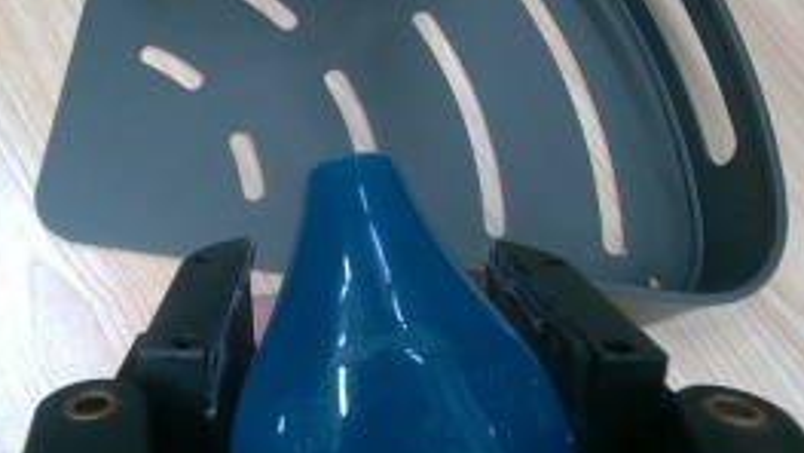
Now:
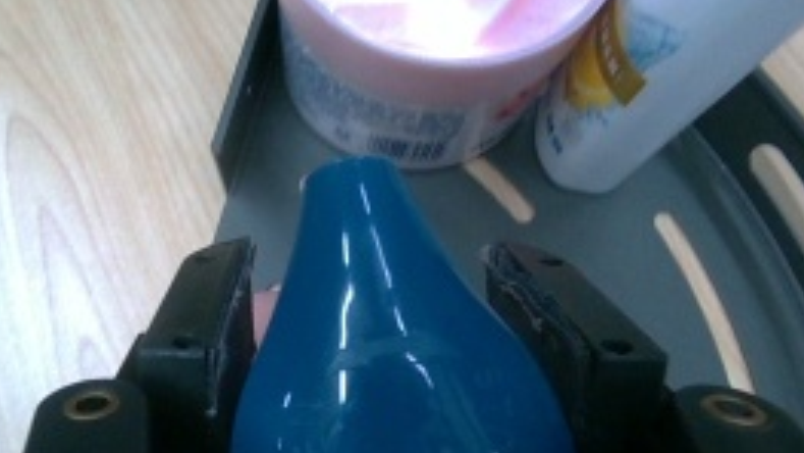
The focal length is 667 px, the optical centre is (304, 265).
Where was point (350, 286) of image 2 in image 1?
moved
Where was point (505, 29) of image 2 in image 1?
out of view
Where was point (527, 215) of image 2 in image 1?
out of view
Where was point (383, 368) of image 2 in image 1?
on the gripper
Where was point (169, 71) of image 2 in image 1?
out of view
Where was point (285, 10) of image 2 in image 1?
out of view
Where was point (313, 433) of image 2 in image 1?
on the gripper
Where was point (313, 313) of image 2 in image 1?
on the gripper
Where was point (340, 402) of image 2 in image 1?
moved
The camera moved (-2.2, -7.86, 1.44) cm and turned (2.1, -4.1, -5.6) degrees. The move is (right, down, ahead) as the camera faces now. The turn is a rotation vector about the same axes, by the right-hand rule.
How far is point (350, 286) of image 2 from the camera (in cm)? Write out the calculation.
Same point in image 1: it moved, so can't triangulate
Depth ≈ 7.8 cm
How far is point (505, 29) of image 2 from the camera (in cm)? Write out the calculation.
Same point in image 1: out of view, so can't triangulate
Depth ≈ 16.8 cm
